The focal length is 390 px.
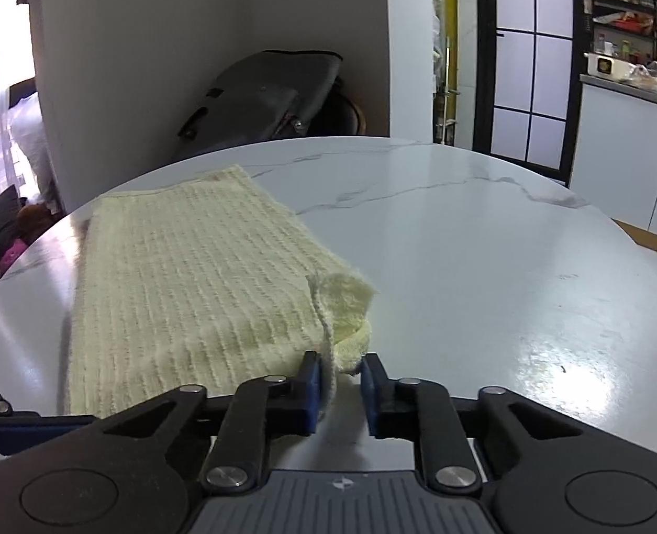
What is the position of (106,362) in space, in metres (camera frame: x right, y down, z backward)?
(-0.118, 0.050, -0.176)

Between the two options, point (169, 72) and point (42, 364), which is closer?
point (42, 364)

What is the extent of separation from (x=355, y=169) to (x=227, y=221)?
16.8 centimetres

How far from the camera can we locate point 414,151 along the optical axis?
1.532 feet

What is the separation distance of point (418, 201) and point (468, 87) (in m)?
2.385

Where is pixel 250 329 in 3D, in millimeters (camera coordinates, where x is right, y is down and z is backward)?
(-40, 32, -196)

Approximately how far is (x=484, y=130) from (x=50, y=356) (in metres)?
2.675

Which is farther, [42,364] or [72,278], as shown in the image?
[72,278]

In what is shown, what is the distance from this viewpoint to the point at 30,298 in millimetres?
238

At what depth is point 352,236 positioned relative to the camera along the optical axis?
11.13 inches

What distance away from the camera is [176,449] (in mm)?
65

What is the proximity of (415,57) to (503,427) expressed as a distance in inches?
40.33

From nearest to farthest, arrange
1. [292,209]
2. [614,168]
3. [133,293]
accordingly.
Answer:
[133,293], [292,209], [614,168]

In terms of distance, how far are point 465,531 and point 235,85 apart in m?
0.987

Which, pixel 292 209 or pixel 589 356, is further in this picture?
pixel 292 209

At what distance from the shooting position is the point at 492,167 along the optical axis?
0.412m

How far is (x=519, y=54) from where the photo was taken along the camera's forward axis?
1.955 metres

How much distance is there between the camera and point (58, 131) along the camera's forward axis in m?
0.707

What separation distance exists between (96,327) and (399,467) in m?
0.181

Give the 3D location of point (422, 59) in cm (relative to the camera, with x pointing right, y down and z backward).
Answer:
(24.9, -56.3, -92.7)

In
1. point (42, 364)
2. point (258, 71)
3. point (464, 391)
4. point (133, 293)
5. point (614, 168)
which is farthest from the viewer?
point (614, 168)

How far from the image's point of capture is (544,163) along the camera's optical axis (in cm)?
220.4

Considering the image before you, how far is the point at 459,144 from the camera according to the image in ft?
8.237
